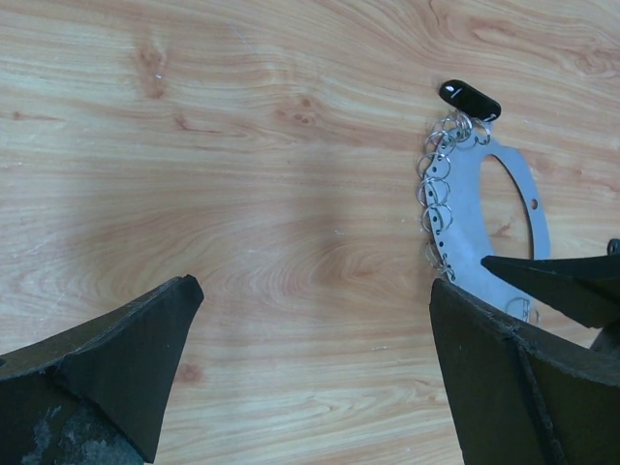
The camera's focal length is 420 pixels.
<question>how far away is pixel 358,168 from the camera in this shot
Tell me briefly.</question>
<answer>Maybe 11.1 inches.</answer>
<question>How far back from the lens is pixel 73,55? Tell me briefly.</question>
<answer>Looks like 8.3 inches.</answer>
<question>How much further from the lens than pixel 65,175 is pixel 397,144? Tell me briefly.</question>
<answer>My estimate is 3.3 inches.</answer>
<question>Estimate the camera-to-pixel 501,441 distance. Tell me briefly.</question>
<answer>The camera is 3.6 inches from pixel 501,441.</answer>
